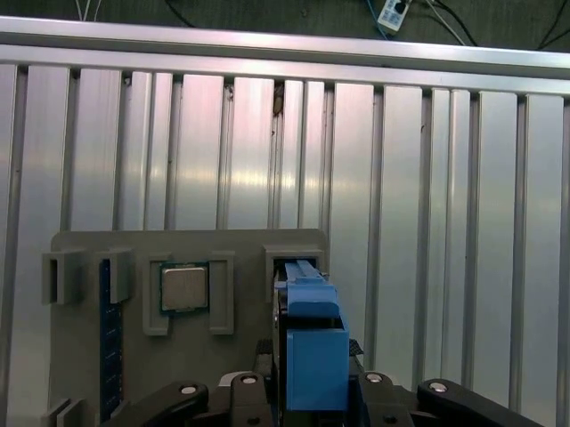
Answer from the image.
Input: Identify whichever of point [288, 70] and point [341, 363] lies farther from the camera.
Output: I'd go with point [288, 70].
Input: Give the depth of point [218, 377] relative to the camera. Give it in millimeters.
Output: Looks like 262 mm.
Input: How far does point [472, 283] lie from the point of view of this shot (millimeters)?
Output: About 283 mm.
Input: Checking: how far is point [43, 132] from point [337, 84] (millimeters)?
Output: It comes to 233 mm.
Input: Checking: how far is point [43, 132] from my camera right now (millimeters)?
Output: It's about 272 mm away.
